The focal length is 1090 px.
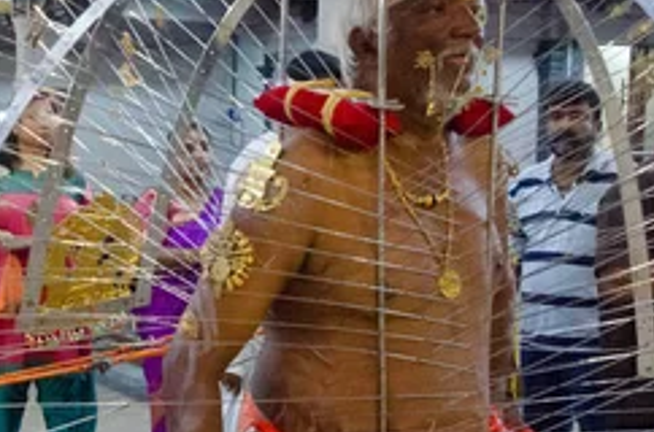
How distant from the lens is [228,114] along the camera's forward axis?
2.77 metres

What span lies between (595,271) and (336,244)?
4.15 ft

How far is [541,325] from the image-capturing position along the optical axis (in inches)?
132

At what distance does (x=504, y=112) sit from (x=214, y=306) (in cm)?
60

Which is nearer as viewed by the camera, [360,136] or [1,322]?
[360,136]

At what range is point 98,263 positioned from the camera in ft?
6.56

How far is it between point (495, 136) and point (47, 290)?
864 mm

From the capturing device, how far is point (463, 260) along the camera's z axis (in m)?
1.84

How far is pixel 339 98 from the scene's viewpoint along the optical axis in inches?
67.6

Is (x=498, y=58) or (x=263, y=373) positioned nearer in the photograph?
(x=498, y=58)

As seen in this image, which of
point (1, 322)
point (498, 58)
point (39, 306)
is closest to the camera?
point (498, 58)

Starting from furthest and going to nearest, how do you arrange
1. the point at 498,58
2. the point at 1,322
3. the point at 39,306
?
the point at 1,322 → the point at 39,306 → the point at 498,58

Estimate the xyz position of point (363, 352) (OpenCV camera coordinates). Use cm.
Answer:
(6, 22, 175)

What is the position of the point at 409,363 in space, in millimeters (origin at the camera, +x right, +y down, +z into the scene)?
(129, 236, 1763)

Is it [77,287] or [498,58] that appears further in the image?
[77,287]

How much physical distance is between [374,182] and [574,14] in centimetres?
55

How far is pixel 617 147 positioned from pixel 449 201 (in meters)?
0.36

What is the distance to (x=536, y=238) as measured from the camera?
3199 millimetres

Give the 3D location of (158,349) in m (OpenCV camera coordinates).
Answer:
(-0.35, 0.28, 2.23)

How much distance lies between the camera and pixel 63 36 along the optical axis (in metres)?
1.57

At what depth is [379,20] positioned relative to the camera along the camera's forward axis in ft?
5.29

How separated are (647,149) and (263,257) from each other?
1.17 meters

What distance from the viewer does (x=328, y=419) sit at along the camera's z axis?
174 cm
